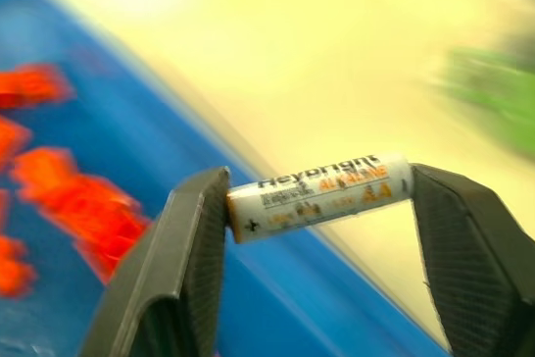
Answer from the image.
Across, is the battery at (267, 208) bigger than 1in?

nope

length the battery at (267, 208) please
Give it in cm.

4.7cm

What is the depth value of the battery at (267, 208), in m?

0.093m

